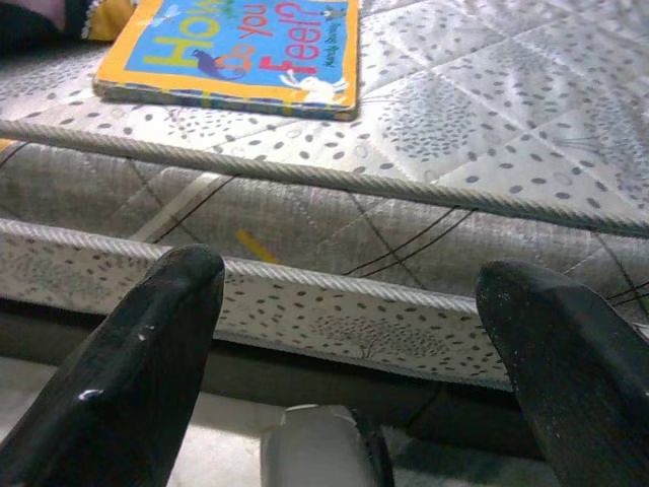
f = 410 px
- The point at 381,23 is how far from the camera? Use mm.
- approx. 380mm
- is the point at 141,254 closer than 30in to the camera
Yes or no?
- yes
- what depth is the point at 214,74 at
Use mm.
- approx. 306mm
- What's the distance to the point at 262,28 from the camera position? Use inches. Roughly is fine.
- approx. 14in
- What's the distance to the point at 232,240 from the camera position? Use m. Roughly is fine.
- approx. 0.28m
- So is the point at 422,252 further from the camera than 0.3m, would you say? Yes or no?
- no
